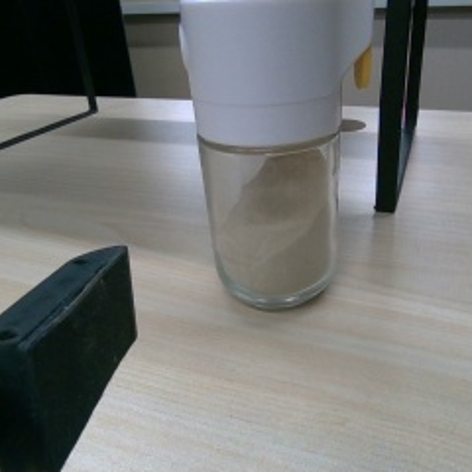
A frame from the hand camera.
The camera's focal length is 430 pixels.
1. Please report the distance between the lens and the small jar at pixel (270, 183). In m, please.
0.206 meters
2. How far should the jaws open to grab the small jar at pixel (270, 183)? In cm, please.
6.8 centimeters
